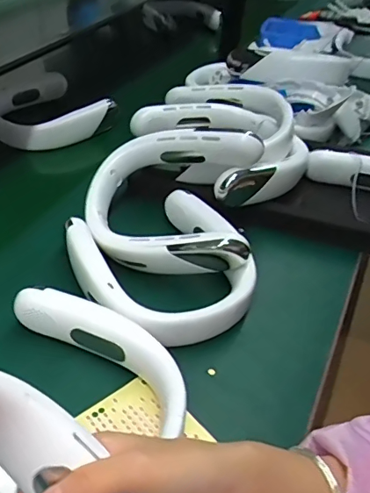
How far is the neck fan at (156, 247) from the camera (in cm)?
56.2
